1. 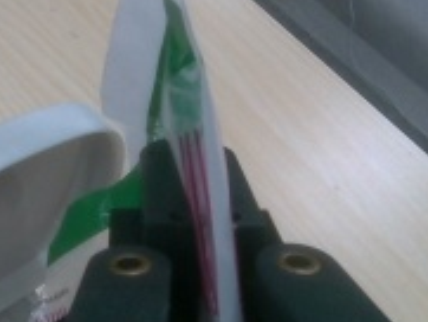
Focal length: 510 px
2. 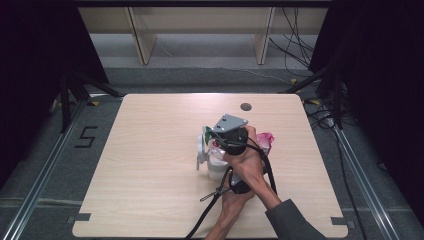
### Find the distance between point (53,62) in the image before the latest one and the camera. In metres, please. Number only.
0.369

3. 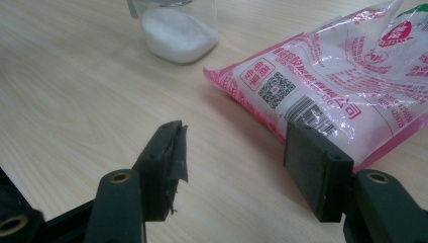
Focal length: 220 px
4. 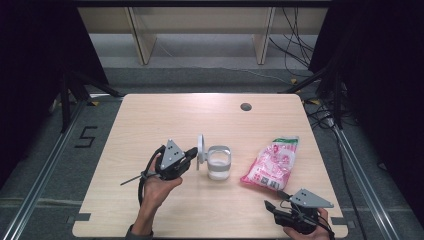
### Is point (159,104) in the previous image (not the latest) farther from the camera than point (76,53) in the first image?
no

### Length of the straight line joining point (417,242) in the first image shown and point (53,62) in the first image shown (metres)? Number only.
0.301

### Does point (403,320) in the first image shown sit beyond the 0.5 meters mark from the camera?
no

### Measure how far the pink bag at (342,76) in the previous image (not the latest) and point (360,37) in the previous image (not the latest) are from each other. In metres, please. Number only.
0.047

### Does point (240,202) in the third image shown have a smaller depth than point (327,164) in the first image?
yes

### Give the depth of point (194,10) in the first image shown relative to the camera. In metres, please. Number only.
0.475

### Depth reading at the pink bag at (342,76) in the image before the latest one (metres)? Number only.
0.153

